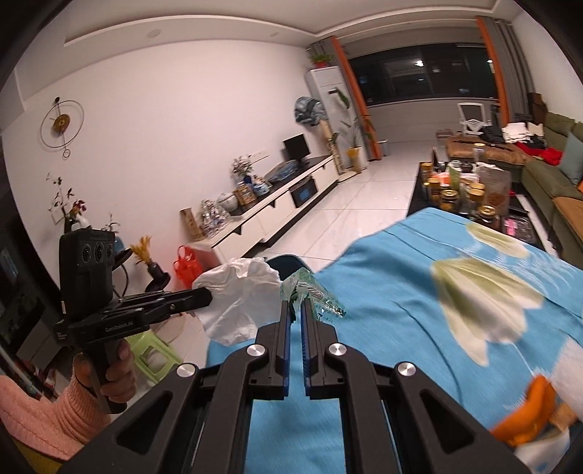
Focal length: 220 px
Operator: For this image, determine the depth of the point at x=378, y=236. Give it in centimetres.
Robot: 33.2 cm
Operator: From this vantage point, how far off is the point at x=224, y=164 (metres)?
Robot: 1.929 m
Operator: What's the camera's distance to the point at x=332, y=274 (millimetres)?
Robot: 305 mm
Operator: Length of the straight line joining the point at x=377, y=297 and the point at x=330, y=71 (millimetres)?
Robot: 3529 mm
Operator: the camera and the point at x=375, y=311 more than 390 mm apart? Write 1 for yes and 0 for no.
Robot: 0
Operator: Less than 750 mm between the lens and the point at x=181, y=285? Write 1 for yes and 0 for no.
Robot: 0
